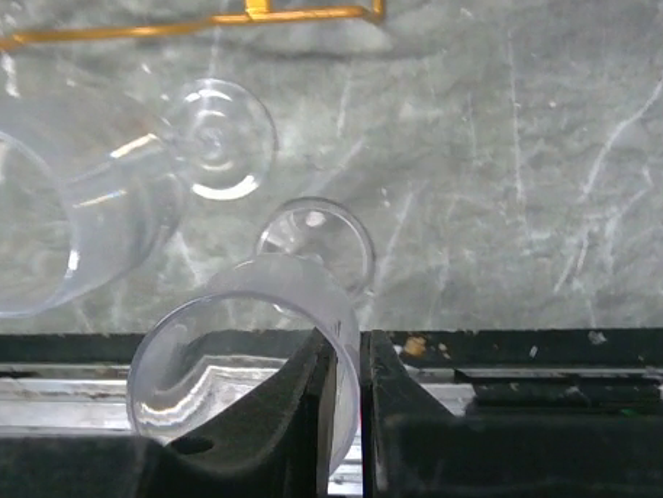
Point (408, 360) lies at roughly 369 millimeters from the camera.
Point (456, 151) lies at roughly 310 millimeters from the camera.
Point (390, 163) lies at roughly 319 millimeters from the camera.
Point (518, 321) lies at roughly 333 millimeters from the camera.
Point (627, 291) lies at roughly 316 millimeters from the camera.
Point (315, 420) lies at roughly 96 millimeters from the camera.
